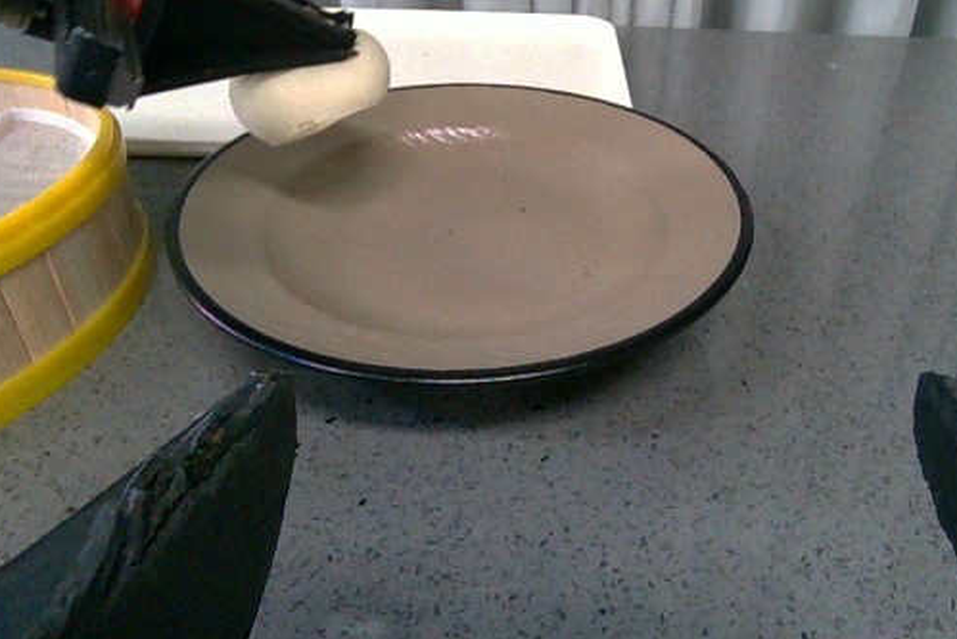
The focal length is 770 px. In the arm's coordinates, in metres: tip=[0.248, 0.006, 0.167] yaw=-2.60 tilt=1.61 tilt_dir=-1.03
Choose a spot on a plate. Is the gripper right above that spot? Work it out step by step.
Plate: at (472, 233)
Spot straight below the gripper: below the image
Gap right in the image: about -0.035 m
Gap up in the image: about 0.214 m
Image right, in the arm's axes = (cos(yaw), sin(yaw)) = (cos(-2.60), sin(-2.60)) = (-0.857, -0.516)
Image up, in the arm's axes = (-sin(yaw), cos(yaw)) = (0.516, -0.857)
Move = gap right * image right + gap up * image up = -0.035 * (-0.857, -0.516) + 0.214 * (0.516, -0.857) = (0.140, -0.165) m
New position = tip + move = (0.248, 0.006) + (0.140, -0.165) = (0.388, -0.159) m
Length of the move = sqrt(0.140^2 + (-0.165)^2) = 0.216 m
Lined up (within 0.02 m)? 0.216 >= 0.02, so no
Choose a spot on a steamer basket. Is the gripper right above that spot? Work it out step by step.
Steamer basket: at (20, 300)
Spot straight below the gripper: below the image
Gap right in the image: about -0.177 m
Gap up in the image: about 0.130 m
Image right, in the arm's axes = (cos(yaw), sin(yaw)) = (cos(-2.60), sin(-2.60)) = (-0.857, -0.516)
Image up, in the arm's axes = (-sin(yaw), cos(yaw)) = (0.516, -0.857)
Move = gap right * image right + gap up * image up = -0.177 * (-0.857, -0.516) + 0.130 * (0.516, -0.857) = (0.219, -0.020) m
New position = tip + move = (0.248, 0.006) + (0.219, -0.020) = (0.467, -0.014) m
Length of the move = sqrt(0.219^2 + (-0.020)^2) = 0.220 m
Lined up (within 0.02 m)? 0.220 >= 0.02, so no
